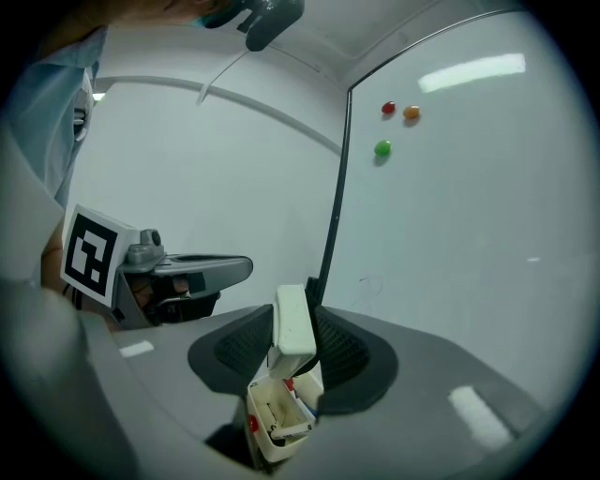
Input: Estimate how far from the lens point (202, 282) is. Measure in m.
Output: 0.116 metres
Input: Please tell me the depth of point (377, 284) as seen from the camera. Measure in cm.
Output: 15.7 centimetres
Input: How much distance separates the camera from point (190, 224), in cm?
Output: 63.0 centimetres
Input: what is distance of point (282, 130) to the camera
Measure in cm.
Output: 88.1 centimetres
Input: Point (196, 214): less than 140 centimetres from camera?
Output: Yep
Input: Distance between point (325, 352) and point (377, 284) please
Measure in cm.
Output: 10.8 centimetres
